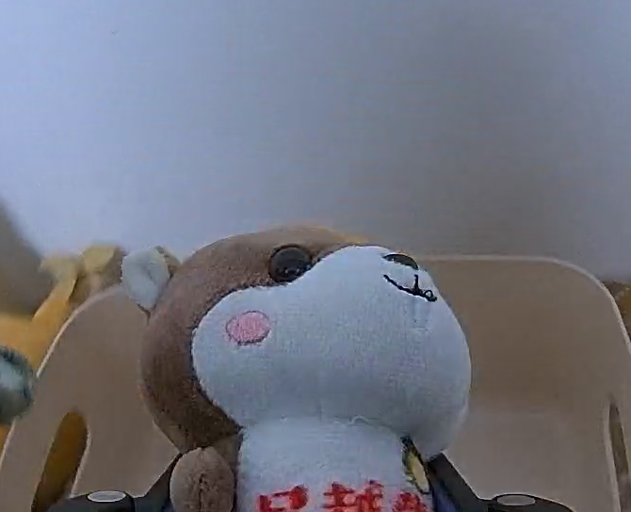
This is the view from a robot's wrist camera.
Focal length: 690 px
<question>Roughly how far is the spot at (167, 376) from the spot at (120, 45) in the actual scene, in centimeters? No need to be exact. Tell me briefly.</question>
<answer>As the crow flies, the spot at (167, 376) to the spot at (120, 45) is 35 centimeters.</answer>
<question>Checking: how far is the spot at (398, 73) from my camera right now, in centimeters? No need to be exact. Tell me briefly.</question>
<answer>The camera sees the spot at (398, 73) at a depth of 43 centimeters.</answer>
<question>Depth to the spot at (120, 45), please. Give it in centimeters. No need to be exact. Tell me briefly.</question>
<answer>The estimated depth of the spot at (120, 45) from the camera is 41 centimeters.</answer>
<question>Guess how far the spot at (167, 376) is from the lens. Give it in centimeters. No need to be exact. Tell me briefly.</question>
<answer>In camera coordinates, the spot at (167, 376) has a depth of 12 centimeters.</answer>
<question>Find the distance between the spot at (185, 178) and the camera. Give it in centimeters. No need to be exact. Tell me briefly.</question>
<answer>The spot at (185, 178) is at a depth of 47 centimeters.</answer>
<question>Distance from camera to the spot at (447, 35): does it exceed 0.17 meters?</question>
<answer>yes</answer>
